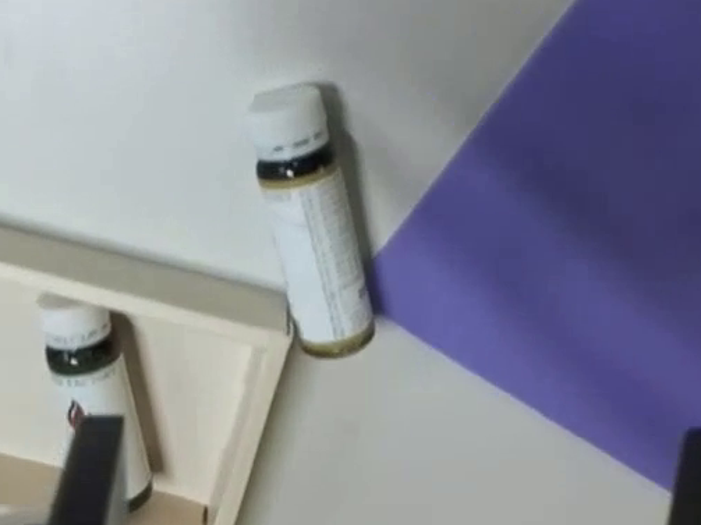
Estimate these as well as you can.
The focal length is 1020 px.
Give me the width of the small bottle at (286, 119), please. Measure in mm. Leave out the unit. 23
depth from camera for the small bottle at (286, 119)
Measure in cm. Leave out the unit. 28.1
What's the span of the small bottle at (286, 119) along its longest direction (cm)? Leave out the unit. 8.1
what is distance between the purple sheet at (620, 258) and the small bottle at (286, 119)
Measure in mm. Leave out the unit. 115
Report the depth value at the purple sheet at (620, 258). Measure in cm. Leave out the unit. 31.3
